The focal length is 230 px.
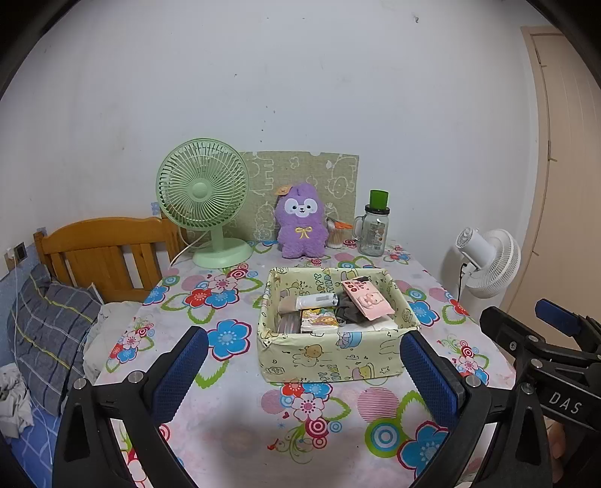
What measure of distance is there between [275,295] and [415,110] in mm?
737

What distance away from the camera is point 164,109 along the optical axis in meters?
0.50

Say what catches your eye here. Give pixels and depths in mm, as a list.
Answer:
- green desk fan [205, 199]: 444 mm
- purple plush toy [301, 225]: 604 mm
- green lid [379, 200]: 583 mm
- pink packet [370, 298]: 298 mm
- pale yellow cartoon-print fabric box [331, 357]: 246 mm

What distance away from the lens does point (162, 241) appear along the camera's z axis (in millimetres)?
662

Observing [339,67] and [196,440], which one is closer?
[196,440]

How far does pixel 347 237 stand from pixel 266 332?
0.56 metres

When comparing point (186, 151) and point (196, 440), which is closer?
point (196, 440)

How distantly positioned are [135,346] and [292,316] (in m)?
0.28

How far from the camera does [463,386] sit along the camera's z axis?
61mm

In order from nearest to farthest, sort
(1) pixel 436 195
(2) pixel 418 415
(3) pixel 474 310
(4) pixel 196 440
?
(4) pixel 196 440, (2) pixel 418 415, (1) pixel 436 195, (3) pixel 474 310

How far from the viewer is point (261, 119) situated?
57.3 centimetres

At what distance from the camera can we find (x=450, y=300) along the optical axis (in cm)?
44.9

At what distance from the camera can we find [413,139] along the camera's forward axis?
0.63 meters

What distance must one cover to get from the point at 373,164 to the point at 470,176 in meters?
0.45

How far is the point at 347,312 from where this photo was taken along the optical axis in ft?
1.01

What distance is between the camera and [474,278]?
2.257 feet

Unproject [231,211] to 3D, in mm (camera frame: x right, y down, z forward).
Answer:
(-163, -116, 505)

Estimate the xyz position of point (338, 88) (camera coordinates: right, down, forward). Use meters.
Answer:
(0.106, -0.522, 0.545)
